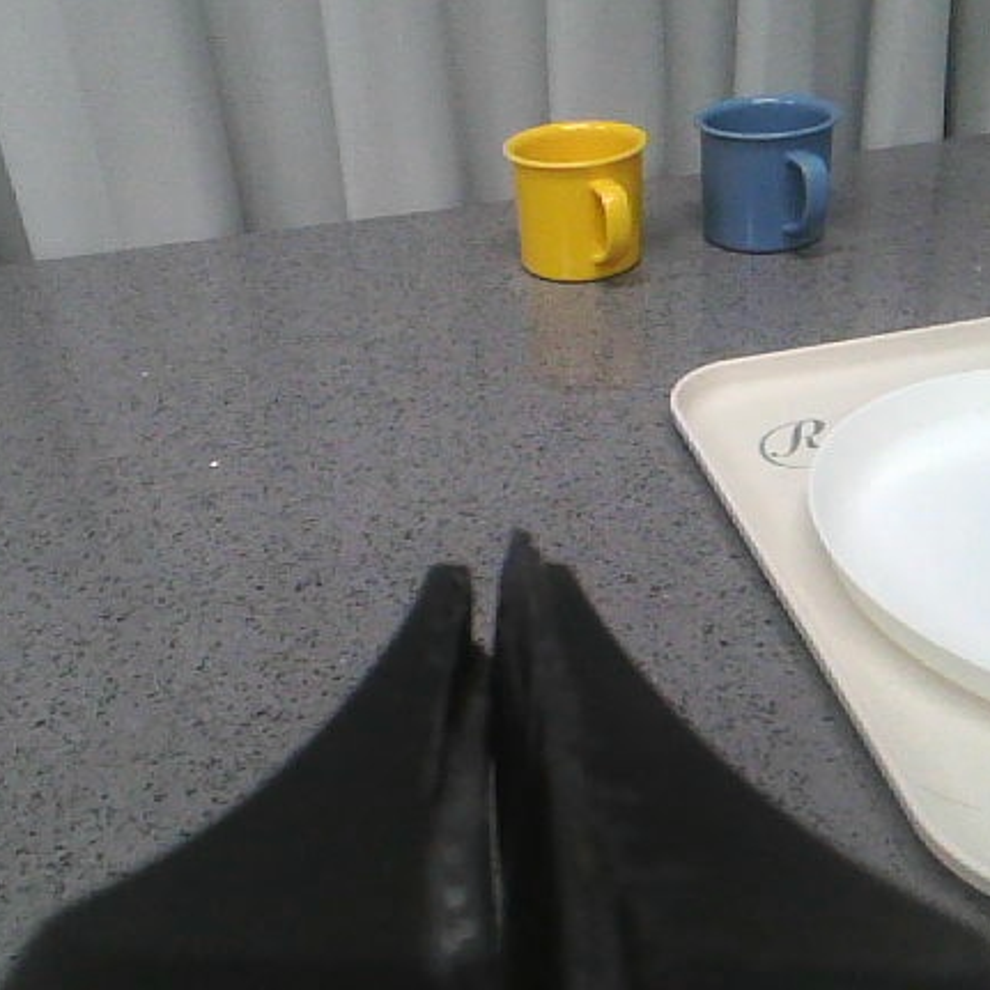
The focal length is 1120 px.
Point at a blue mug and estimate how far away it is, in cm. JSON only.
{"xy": [766, 145], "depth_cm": 58.6}
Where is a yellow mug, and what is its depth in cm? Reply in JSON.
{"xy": [577, 168], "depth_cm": 57.1}
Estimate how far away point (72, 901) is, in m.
0.28
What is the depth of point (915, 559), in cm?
37.1
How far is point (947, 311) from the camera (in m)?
0.54
